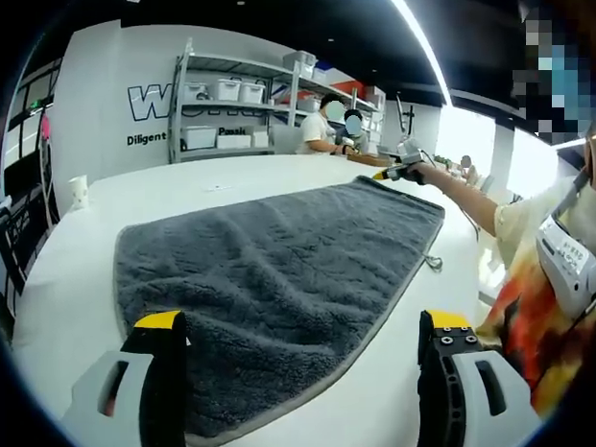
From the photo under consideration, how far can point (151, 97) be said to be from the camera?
161.4 centimetres

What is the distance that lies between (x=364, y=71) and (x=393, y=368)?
17.297ft

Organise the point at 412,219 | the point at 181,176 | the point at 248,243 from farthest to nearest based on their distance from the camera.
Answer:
the point at 181,176 > the point at 412,219 > the point at 248,243

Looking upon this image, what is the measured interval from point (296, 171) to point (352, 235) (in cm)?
53.8

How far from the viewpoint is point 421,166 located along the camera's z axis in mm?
503

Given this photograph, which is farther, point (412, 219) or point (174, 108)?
point (174, 108)

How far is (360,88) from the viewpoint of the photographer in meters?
4.307

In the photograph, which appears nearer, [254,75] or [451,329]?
[451,329]

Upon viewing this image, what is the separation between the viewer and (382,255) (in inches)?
10.33

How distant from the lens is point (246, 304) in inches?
6.45

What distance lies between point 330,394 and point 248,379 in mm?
56

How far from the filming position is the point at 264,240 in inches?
10.82

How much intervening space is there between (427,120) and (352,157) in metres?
5.421

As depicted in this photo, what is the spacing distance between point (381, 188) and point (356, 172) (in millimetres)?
359

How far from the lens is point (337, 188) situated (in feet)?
1.910

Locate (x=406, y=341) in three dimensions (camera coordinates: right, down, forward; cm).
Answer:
(9.6, 10.4, 13.9)

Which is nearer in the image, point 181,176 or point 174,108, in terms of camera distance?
point 181,176

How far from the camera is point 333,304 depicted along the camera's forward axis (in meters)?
0.175

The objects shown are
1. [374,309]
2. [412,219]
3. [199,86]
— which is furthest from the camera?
[199,86]

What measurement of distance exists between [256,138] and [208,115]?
76.6 centimetres

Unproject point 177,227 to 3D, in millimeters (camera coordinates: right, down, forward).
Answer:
(-190, 6, 280)

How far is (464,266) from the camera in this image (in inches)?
9.76

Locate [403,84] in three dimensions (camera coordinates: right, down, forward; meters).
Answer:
(2.796, -3.710, 3.948)
